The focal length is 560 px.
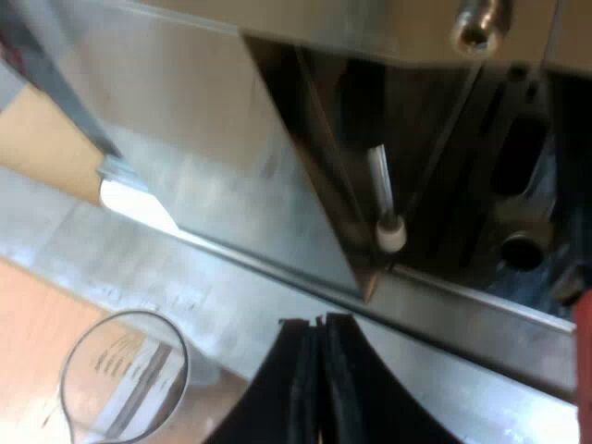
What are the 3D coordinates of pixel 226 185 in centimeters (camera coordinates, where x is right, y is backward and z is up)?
(-3.2, -23.1, 2.1)

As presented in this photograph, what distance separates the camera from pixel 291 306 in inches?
10.73

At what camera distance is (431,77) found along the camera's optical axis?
244 mm

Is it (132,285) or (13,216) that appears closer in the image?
(132,285)

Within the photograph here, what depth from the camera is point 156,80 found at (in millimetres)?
183

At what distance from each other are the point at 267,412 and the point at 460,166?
22.7cm

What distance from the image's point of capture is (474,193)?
27.5cm

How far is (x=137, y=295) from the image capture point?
0.292 metres

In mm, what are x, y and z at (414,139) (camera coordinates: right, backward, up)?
(50, -252, 43)

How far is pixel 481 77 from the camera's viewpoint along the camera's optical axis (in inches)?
12.06

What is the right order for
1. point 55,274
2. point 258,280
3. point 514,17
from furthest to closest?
point 55,274 > point 258,280 > point 514,17

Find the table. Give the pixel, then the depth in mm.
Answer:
(37, 314), 350 mm

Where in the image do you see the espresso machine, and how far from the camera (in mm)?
(203, 139), 203 mm

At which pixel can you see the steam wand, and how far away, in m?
(384,199), 0.219 m

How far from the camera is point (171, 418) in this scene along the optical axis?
202 mm

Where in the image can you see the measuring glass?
(185, 365)

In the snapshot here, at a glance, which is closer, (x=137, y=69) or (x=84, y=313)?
(x=137, y=69)

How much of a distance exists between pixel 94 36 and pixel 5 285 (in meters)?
0.241

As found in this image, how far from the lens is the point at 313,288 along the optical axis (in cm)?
27.5
